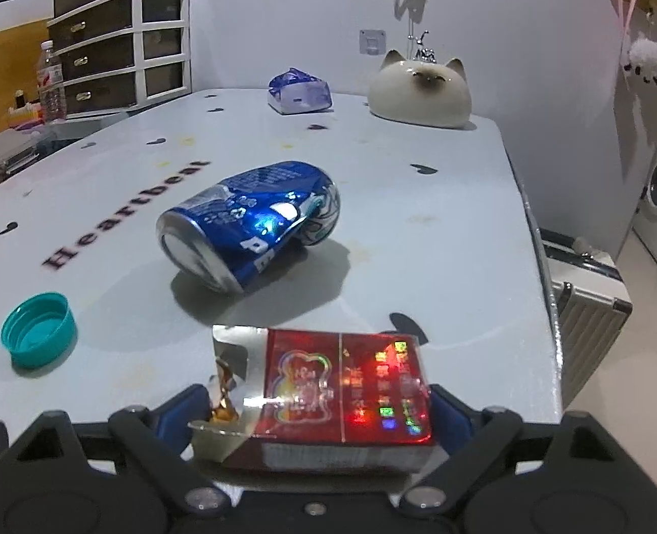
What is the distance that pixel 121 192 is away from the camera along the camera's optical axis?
1.128 ft

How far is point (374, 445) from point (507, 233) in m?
0.248

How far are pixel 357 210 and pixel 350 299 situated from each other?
11.4 centimetres

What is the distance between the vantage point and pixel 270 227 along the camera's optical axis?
188mm

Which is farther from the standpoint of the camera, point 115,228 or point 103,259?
point 115,228

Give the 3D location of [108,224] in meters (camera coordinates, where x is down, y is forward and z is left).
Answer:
(-0.040, 0.286, 0.189)

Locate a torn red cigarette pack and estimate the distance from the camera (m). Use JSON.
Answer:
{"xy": [336, 392], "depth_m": 0.117}

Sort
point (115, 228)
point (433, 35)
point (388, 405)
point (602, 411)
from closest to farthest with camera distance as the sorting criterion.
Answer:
point (388, 405) < point (115, 228) < point (433, 35) < point (602, 411)

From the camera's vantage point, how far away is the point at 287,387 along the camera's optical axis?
0.385 ft

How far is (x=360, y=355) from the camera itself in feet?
0.426

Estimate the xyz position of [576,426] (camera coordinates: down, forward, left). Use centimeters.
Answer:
(3.8, 7.2, -6.2)

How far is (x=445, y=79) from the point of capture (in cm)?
52.7

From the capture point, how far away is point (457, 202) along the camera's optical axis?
0.334 metres

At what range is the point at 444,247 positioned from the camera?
26.7 centimetres

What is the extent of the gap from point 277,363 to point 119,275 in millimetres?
165

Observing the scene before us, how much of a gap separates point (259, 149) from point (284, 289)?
0.273 metres

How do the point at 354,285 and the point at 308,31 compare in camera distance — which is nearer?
the point at 354,285

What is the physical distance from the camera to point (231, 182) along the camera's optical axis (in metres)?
0.215
